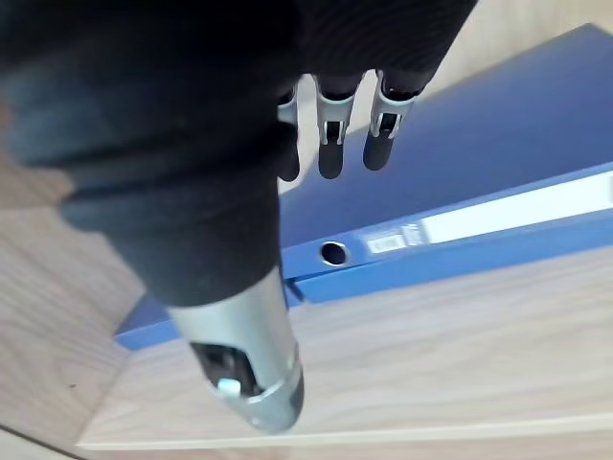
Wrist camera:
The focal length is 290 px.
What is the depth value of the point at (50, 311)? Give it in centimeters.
Along the camera's viewing axis, the point at (50, 311) is 37.1 centimeters out.
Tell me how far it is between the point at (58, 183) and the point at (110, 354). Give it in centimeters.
The 3D distance between the point at (58, 183) and the point at (110, 354) comes to 26.2 centimeters.
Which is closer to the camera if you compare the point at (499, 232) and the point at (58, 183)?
Of the point at (499, 232) and the point at (58, 183), nearest the camera position is the point at (499, 232).
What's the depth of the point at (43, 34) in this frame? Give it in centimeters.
The distance between the lens and the point at (43, 34) is 3.5 centimeters.
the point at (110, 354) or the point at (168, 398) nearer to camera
Of the point at (110, 354) and the point at (168, 398), the lower depth value goes to the point at (168, 398).
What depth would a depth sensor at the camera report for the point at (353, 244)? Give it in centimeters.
The point at (353, 244) sits 24.4 centimeters from the camera.
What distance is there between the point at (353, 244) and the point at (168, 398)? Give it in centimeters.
The estimated distance from the point at (168, 398) to the point at (353, 244) is 26.7 centimeters.
